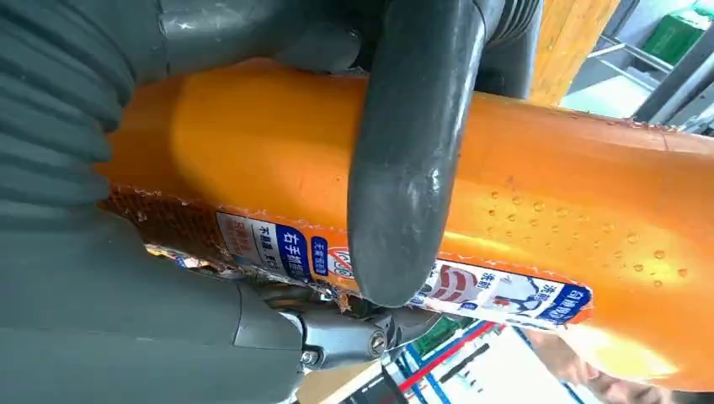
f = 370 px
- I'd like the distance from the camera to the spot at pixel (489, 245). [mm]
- 99mm
